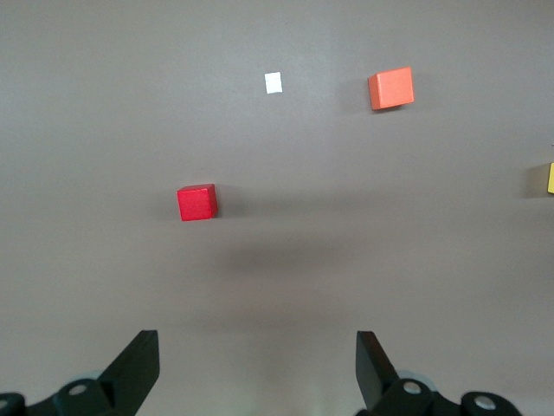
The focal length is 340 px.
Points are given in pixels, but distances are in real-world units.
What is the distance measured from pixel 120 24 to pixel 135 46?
0.035m

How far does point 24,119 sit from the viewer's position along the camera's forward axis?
0.531 m

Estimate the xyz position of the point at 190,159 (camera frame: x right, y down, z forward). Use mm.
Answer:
(-146, -86, 546)

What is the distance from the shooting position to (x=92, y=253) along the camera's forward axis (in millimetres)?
589

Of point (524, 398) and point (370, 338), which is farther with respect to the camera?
point (524, 398)

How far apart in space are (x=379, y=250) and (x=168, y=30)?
19.12 inches

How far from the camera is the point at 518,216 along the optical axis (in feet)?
1.853

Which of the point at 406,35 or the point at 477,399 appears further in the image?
the point at 406,35

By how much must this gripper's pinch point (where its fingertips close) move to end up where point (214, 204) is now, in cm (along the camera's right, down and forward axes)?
(-9.5, -7.5, 37.8)

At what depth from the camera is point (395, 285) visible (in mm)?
599

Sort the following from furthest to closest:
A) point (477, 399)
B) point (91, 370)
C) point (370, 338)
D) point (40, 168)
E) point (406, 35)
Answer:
point (91, 370) → point (40, 168) → point (406, 35) → point (370, 338) → point (477, 399)

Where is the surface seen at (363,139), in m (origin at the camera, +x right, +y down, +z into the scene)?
(0.134, -0.116, 0.535)

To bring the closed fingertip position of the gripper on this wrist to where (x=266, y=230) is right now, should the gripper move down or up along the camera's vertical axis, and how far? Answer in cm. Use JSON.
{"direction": "up", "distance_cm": 3.1}

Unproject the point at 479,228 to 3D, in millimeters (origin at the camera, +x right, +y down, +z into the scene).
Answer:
(343, 28, 571)

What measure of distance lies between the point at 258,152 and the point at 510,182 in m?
0.418

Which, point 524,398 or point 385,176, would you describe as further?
point 524,398

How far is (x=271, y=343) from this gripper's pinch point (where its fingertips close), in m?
0.503

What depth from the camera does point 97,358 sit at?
25.34 inches

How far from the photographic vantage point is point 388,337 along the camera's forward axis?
0.625 m

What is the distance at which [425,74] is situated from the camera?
1.672ft

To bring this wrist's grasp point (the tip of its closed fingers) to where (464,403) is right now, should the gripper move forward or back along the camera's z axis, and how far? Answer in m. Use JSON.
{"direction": "back", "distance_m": 0.065}

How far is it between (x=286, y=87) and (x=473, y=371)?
2.070ft

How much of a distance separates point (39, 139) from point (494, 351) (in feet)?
2.919

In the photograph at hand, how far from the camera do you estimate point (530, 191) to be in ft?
1.816

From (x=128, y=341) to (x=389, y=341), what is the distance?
49.2 cm

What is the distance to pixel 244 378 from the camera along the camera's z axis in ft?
2.142

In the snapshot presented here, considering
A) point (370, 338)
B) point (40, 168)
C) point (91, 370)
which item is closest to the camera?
point (370, 338)
